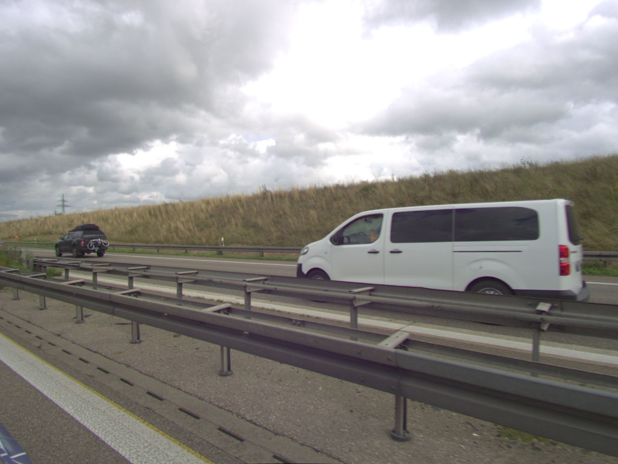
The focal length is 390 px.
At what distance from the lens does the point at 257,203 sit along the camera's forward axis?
3944 centimetres

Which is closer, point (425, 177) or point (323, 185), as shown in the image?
point (425, 177)

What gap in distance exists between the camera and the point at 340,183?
34.9m

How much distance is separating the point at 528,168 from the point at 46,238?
247ft

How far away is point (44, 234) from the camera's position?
231 feet

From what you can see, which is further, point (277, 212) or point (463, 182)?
point (277, 212)

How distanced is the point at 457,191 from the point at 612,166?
8.32m

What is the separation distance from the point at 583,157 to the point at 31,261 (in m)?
29.7

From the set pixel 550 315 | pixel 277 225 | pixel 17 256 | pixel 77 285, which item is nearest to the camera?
pixel 550 315

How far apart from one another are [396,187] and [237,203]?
1939 centimetres

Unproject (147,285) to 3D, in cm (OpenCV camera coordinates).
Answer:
(-477, 154, 1115)

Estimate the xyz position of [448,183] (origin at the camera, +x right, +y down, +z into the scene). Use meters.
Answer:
(9.95, -3.39, 28.12)

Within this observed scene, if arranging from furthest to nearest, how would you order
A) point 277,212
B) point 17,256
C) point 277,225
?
point 277,212, point 277,225, point 17,256

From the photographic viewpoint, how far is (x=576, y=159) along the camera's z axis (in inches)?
991

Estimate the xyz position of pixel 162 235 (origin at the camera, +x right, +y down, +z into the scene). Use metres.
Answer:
(-16.65, 0.39, 43.09)

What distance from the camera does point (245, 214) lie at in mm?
38348

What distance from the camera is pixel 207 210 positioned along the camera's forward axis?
4313 centimetres

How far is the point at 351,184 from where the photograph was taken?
112 feet

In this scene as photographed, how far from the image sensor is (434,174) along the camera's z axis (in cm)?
3019

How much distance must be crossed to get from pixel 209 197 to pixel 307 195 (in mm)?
15393

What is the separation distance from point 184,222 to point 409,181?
25070 millimetres

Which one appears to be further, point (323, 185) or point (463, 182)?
point (323, 185)

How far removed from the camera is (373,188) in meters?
32.4
